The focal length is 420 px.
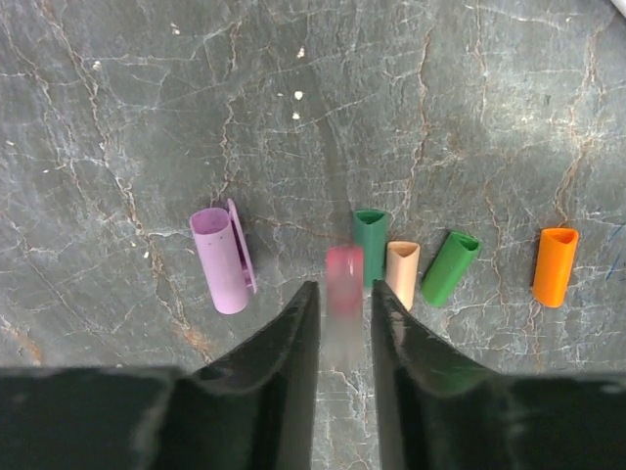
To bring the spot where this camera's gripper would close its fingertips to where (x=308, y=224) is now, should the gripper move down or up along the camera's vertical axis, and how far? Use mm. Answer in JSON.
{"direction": "up", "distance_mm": 23}

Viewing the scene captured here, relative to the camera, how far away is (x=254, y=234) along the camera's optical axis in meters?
0.179

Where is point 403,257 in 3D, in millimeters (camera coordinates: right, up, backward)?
(35, -9, -162)

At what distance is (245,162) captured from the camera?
6.41 inches

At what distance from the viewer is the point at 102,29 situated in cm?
14.8

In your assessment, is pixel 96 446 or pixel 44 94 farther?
pixel 44 94

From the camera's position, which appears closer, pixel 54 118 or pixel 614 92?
pixel 614 92

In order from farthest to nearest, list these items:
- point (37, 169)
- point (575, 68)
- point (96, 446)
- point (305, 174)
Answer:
point (37, 169) > point (305, 174) > point (575, 68) > point (96, 446)

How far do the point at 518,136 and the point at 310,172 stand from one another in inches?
2.94

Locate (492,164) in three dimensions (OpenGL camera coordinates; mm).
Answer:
(64, 25, -144)

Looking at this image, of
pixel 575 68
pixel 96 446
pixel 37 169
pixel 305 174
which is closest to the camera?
pixel 96 446

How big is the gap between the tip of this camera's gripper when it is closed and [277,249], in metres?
0.043

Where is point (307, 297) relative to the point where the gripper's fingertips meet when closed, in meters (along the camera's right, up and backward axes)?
(-0.013, 0.001, 0.023)

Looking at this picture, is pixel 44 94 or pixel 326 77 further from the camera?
pixel 44 94

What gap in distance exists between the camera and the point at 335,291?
0.182m

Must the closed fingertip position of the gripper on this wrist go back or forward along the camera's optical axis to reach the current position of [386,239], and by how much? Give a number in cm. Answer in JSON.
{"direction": "forward", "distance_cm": 1.9}

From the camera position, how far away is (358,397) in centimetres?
22.0

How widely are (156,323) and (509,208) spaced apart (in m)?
0.173

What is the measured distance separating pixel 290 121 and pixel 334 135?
0.016 meters

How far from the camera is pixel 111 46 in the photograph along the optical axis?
0.492 ft

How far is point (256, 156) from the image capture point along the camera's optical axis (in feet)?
0.527

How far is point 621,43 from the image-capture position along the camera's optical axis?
0.388ft

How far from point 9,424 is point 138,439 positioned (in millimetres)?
10

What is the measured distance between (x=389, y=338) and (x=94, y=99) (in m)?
0.138

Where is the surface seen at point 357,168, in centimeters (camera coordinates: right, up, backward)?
(1.7, 2.4, -15.5)

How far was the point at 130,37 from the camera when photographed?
0.147 meters

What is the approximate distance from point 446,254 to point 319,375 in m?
0.098
